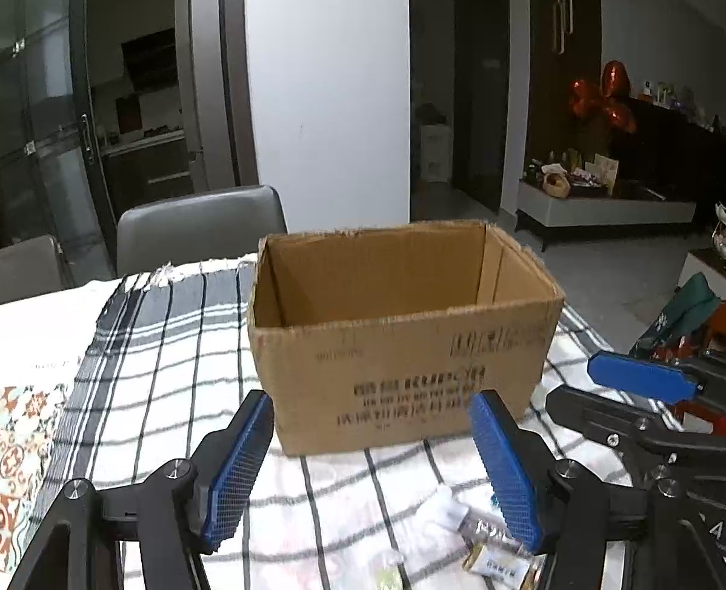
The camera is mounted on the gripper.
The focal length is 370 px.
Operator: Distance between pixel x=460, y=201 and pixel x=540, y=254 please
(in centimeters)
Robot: 108.0 cm
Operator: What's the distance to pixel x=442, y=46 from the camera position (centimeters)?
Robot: 293.5 cm
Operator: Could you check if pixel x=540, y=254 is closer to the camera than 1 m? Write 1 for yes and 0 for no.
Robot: 0
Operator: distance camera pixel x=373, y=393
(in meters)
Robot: 0.269 m
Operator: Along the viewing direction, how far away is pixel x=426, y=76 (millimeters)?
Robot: 3175 mm
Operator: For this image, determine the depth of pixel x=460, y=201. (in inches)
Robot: 121.0 in
